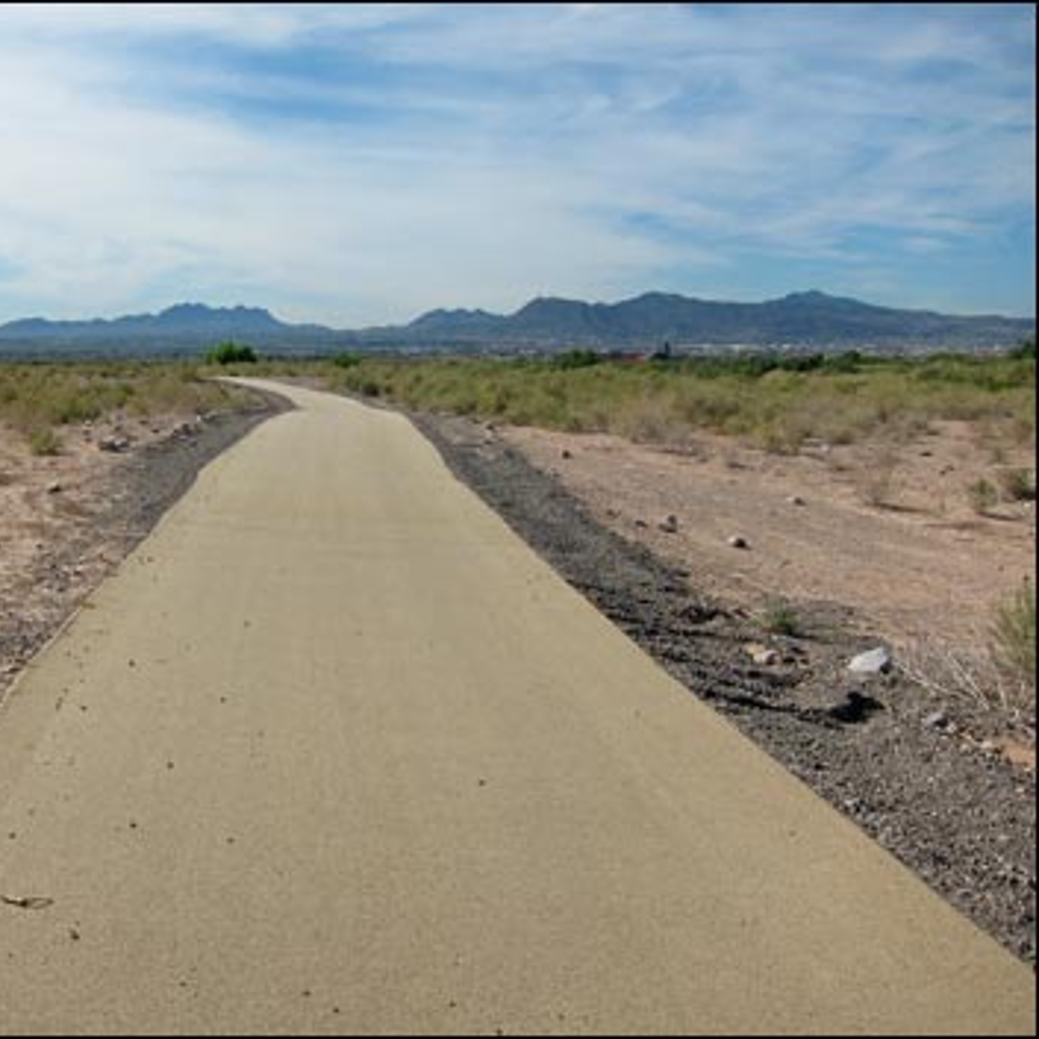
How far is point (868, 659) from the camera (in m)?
9.406
